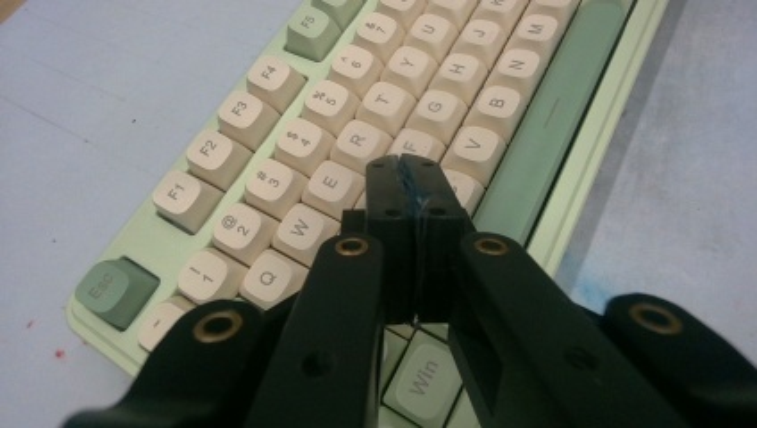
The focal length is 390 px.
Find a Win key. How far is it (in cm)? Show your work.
Pixel: (420, 382)
Edge pixels: (400, 367), (456, 395)
Span in pixels = √((456 − 400)² + (395 − 367)²) = 63 px
True span ≈ 1.7 cm
Depth = focal length × true span ÷ span in pixels = 390 × 1.7 ÷ 63 = 10.5 cm
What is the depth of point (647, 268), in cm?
13.2
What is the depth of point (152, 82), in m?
0.220
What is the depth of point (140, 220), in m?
0.142
